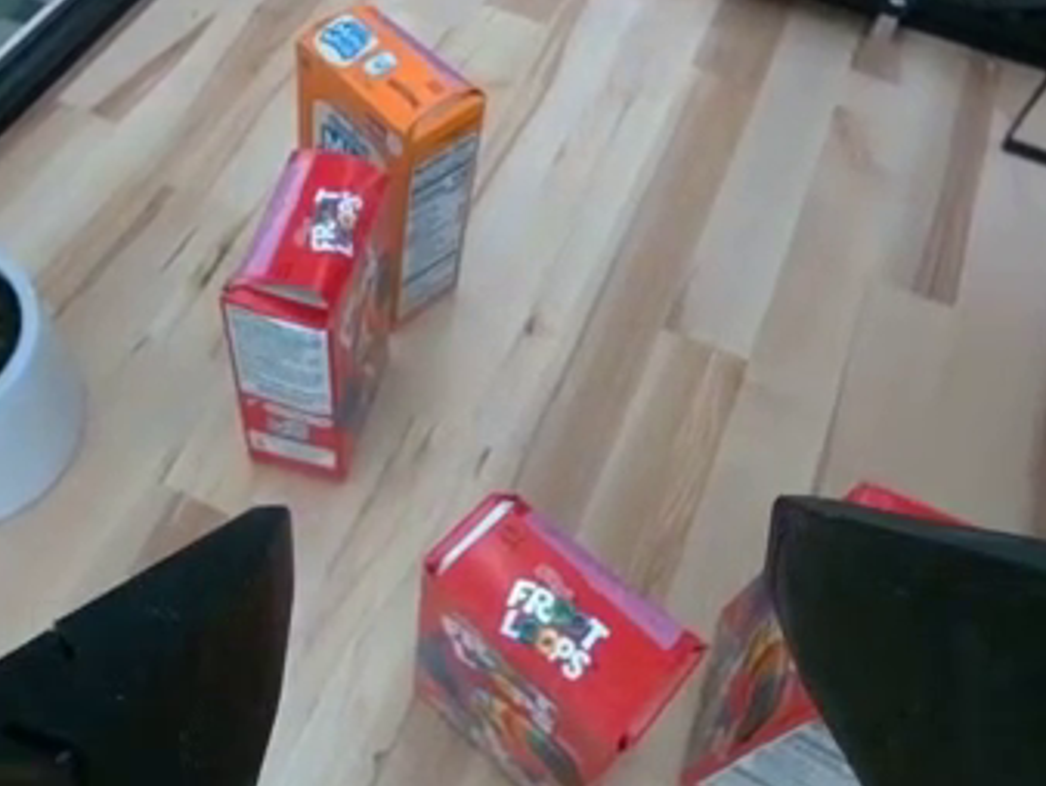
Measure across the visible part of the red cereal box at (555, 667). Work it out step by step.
True size ≈ 7.6 cm
Opposite edges: (427, 556), (637, 739)
Size in pixels = √((637 − 427)² + (739 − 556)²) = 279 px
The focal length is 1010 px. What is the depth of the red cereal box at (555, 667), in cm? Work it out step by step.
Depth = focal length × true size ÷ size in pixels = 1010 × 7.6 ÷ 279 = 27.5 cm
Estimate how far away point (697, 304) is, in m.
0.503
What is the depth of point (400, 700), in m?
0.387
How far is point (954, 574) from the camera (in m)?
0.077
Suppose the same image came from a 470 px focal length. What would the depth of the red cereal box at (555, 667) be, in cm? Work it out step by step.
Depth = focal length × true size ÷ size in pixels = 470 × 7.6 ÷ 279 = 12.8 cm
